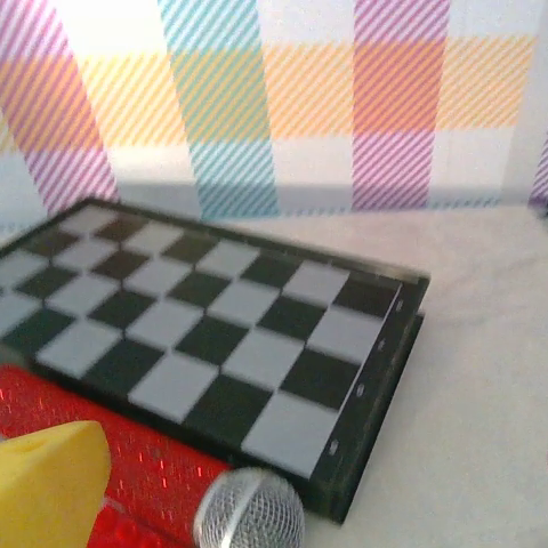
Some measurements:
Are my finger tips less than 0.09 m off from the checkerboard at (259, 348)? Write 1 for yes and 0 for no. 0
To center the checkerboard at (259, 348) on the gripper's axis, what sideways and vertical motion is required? 0.043 m left; 0.100 m down
